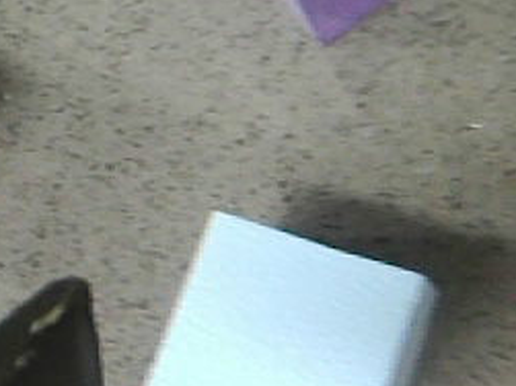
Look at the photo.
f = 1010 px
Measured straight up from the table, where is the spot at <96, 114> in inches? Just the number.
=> 0.0
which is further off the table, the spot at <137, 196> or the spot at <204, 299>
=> spot at <204, 299>
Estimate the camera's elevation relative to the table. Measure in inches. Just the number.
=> 12.8
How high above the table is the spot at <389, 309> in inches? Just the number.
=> 2.4
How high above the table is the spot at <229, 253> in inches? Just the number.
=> 2.4
